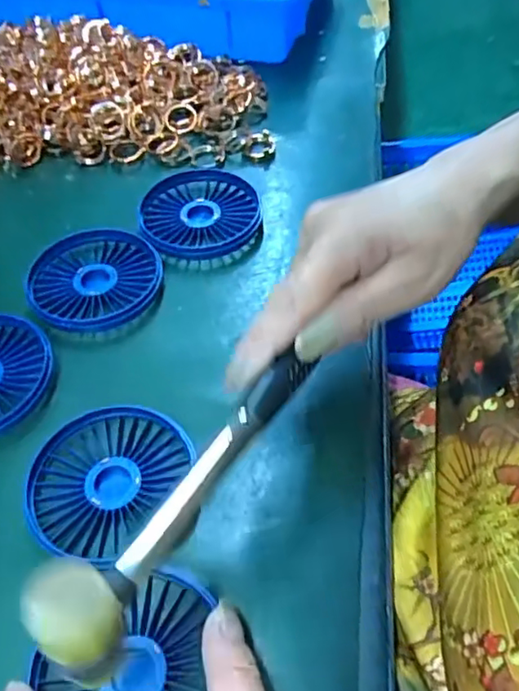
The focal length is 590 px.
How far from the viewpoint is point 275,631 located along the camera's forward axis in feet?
0.883

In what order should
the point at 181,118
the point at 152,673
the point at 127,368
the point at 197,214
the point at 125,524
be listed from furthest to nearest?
the point at 181,118 → the point at 197,214 → the point at 127,368 → the point at 125,524 → the point at 152,673

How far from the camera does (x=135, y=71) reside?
1.617 feet

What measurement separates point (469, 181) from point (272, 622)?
0.225m

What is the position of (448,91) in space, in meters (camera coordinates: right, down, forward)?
(0.545, -0.732, 1.740)

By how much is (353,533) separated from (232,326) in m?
0.148

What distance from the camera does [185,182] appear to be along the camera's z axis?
17.42 inches

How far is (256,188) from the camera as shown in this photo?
445 mm

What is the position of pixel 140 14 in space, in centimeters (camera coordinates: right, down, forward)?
(-10.2, -28.4, 51.1)

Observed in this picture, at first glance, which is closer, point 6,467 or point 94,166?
point 6,467

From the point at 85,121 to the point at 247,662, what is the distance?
1.307 feet

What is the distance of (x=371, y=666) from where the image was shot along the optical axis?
0.847 feet

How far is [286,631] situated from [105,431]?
0.140m

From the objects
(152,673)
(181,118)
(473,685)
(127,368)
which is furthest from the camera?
(181,118)

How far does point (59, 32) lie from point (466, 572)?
1.613 feet

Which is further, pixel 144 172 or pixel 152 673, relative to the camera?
pixel 144 172

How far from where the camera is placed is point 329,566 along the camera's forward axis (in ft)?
0.937

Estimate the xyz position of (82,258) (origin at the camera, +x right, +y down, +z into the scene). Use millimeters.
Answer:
(-124, -61, 409)

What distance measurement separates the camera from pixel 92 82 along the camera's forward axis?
1.552 ft

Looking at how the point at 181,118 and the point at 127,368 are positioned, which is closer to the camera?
the point at 127,368

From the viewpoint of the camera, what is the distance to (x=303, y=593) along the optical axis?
0.280 metres

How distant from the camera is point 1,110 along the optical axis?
48.0cm

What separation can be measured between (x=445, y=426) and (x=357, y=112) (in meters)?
0.344
